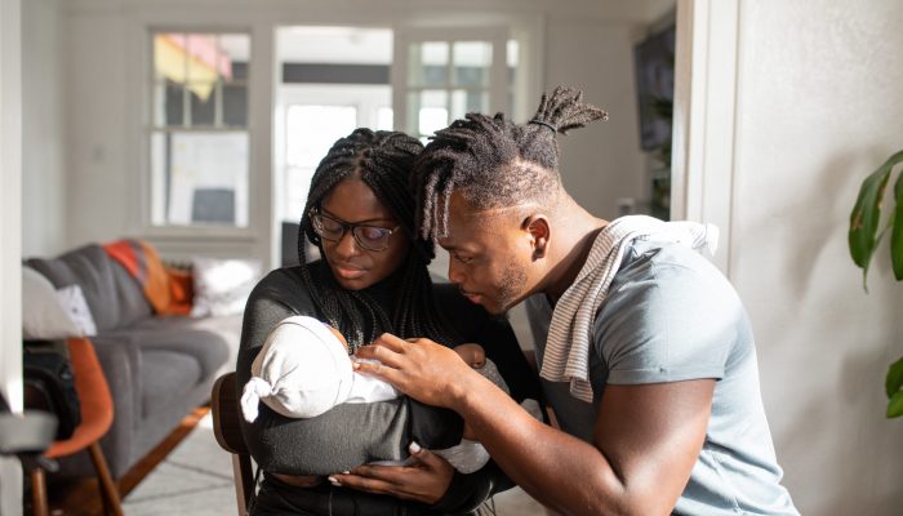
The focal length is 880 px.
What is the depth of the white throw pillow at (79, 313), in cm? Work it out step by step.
Edges: (67, 285), (87, 336)
Physical span ≈ 28.6 cm
Span in the image = √((87 − 67)² + (336 − 285)²) = 55 px
Distance = focal length × physical span / span in the image = 880 × 28.6 / 55 = 457.6 cm
